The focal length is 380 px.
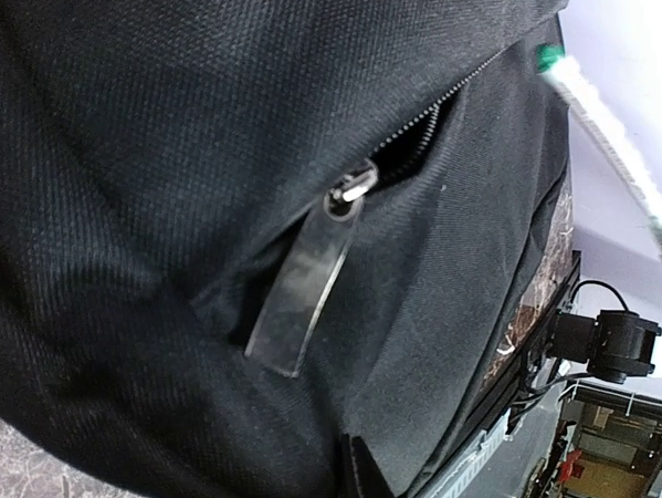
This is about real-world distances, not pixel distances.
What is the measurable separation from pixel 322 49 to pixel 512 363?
16.17 inches

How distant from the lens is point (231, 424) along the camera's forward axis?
6.6cm

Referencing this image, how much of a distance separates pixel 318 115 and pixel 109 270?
4.6 centimetres

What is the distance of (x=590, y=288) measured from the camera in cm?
60.0

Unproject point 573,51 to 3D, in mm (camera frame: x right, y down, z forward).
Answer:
(385, -310, 459)

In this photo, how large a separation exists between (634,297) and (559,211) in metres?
0.295

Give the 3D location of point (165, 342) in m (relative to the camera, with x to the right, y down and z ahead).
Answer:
(-0.029, 0.016, 0.060)

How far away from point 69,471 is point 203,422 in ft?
0.327

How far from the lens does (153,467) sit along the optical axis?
0.057 m

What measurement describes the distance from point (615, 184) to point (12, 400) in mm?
699

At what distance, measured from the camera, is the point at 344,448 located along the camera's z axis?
8.1cm

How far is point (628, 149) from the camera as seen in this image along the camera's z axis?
11.7cm

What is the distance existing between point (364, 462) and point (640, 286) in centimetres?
71.3

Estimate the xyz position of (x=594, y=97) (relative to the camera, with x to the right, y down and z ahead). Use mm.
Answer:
(100, -56, 111)

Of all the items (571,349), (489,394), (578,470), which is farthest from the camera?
(578,470)

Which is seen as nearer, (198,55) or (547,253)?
(198,55)

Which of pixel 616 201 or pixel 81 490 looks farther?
pixel 616 201

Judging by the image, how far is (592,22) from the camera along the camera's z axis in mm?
424

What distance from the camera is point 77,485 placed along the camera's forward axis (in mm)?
104

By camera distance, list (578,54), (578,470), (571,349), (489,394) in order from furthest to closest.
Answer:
(578,470) → (578,54) → (571,349) → (489,394)

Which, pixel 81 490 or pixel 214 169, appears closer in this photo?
pixel 214 169

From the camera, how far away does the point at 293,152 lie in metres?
0.069

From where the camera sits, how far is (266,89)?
0.063 meters
